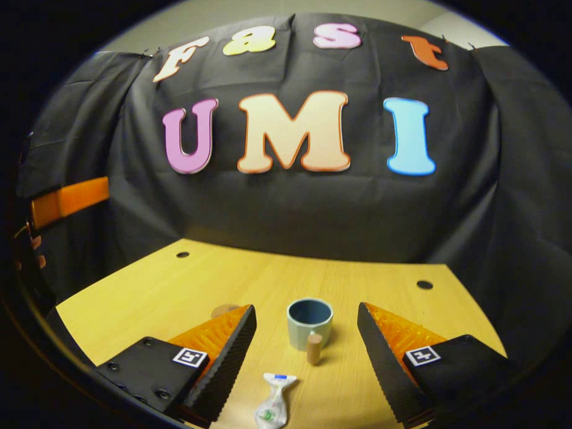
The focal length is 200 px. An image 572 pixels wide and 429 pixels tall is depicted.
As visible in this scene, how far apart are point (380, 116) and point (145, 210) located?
1.082 meters

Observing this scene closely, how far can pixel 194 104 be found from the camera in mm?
612

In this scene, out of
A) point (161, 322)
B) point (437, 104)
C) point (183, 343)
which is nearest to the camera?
point (183, 343)

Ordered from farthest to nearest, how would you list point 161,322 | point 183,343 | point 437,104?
point 437,104, point 161,322, point 183,343

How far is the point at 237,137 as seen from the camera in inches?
25.01

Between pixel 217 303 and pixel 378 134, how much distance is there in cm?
73.5

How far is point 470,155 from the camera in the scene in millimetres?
471

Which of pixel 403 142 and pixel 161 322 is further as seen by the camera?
pixel 403 142

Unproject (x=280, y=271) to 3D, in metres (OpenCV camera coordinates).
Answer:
(-0.021, 0.201, 0.602)

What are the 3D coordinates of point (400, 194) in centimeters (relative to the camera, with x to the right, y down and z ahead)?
(37.4, -7.7, 57.5)

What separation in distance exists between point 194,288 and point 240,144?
0.535 m

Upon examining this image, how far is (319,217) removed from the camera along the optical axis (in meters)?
0.660

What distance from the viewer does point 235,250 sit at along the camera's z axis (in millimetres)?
767

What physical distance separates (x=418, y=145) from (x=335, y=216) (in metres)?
0.409

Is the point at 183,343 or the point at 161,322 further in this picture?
the point at 161,322

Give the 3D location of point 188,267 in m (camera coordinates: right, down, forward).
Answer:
(-0.340, 0.198, 0.603)

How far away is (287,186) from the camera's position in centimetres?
66.1

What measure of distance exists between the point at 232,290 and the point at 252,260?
19.7 centimetres

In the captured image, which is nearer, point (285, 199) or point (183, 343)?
point (183, 343)

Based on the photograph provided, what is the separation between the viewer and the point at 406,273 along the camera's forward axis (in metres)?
0.530

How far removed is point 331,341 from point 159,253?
72.9cm

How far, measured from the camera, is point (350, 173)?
60.5 centimetres

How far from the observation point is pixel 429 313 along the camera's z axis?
1.069 feet
